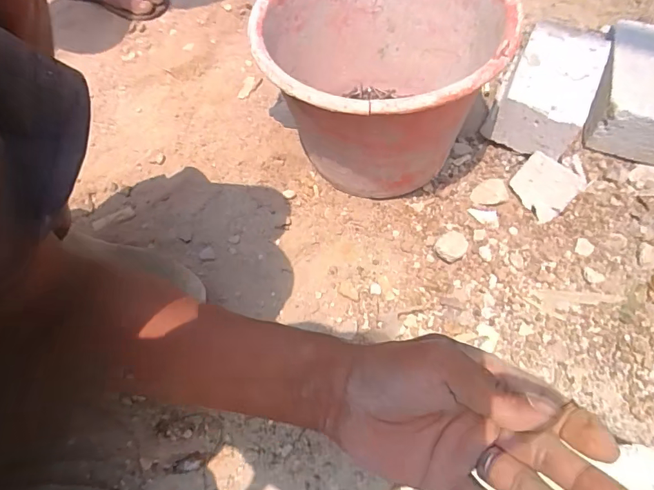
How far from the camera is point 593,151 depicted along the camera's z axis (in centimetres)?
59.2

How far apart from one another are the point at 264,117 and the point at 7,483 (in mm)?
532

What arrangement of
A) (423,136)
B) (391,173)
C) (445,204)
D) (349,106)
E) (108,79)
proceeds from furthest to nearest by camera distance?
(108,79), (445,204), (391,173), (423,136), (349,106)

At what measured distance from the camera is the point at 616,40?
0.59m

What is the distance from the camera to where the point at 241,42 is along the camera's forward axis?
751 millimetres

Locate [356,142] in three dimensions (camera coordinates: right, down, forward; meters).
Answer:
(0.032, -0.110, 0.461)

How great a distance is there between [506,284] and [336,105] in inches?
11.74

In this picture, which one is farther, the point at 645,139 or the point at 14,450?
the point at 645,139

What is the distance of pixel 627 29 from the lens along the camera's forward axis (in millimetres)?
604

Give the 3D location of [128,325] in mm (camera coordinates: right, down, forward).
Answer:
(-136, 55, 292)

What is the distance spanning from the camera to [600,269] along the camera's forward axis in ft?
1.69

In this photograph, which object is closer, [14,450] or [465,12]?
[14,450]

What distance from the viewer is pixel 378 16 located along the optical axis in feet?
1.89

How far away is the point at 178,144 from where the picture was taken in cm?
63.8

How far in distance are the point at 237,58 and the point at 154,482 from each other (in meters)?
0.63

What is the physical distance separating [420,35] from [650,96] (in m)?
0.30

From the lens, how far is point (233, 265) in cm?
53.5

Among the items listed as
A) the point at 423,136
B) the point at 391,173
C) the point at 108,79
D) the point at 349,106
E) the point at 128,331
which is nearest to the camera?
the point at 128,331

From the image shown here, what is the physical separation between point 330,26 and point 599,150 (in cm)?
40.6

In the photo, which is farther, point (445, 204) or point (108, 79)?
point (108, 79)

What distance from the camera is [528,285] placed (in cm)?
51.1

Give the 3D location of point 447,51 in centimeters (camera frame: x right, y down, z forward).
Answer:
(15.9, -25.4, 56.1)

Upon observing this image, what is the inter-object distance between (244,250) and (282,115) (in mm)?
239
